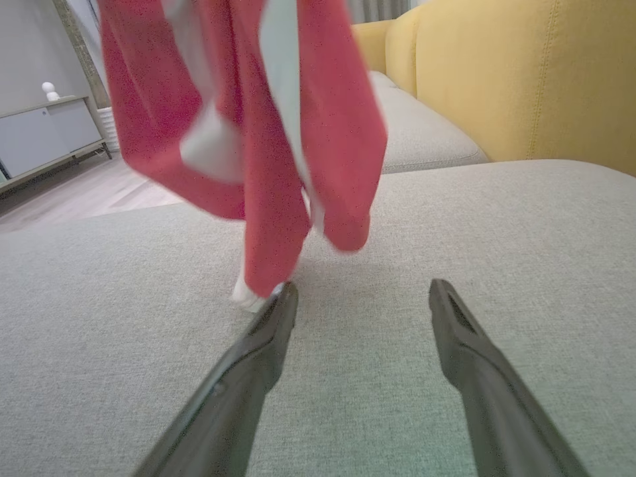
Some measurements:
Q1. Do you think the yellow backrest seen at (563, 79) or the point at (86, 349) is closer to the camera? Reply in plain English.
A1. Of the point at (86, 349) and the yellow backrest seen at (563, 79), the one nearer the lens is the point at (86, 349).

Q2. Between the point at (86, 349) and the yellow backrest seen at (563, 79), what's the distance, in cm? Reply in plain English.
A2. The distance separating the point at (86, 349) and the yellow backrest seen at (563, 79) is roughly 69.7cm.

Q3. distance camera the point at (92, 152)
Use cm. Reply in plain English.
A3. By my estimate, the point at (92, 152) is 276.1cm from the camera.

